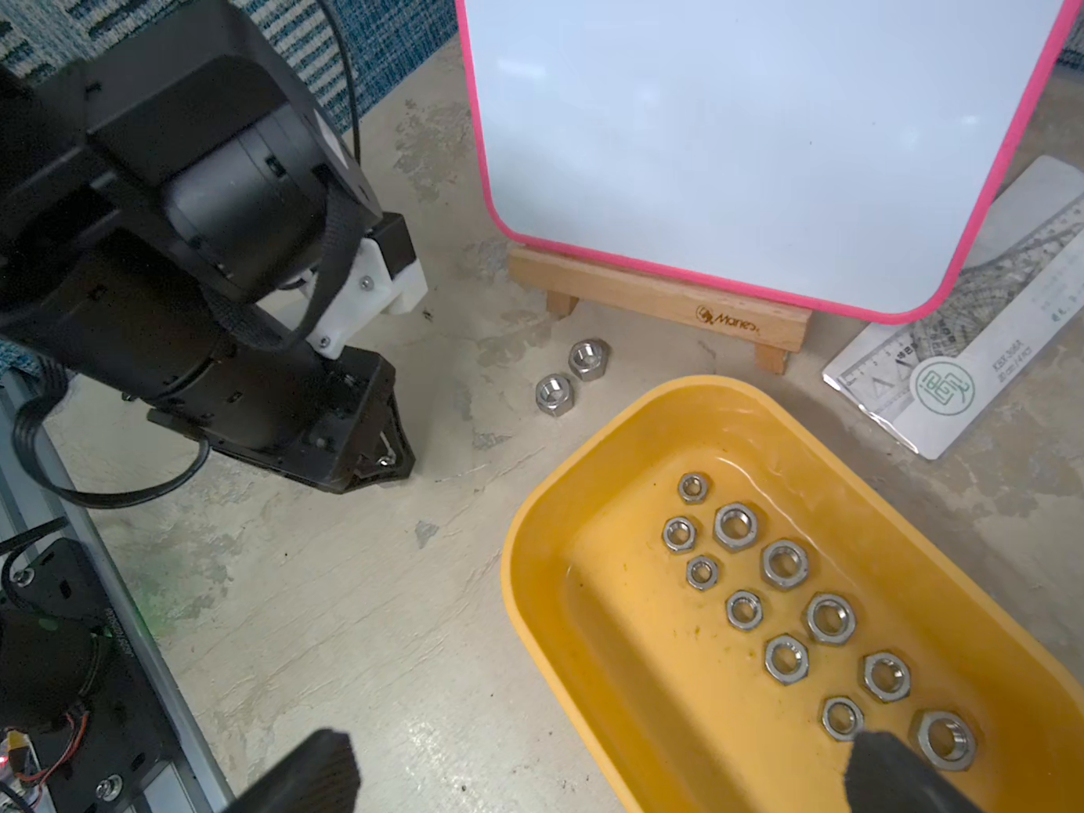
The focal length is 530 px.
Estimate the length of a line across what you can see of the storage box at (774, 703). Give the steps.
Actual span ≈ 17.0 cm
Endpoints: (620, 800), (972, 580)
Span in the image = √((972 − 620)² + (800 − 580)²) = 415 px
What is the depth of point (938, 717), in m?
0.253
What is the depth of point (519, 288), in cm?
42.0
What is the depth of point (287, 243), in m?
0.185
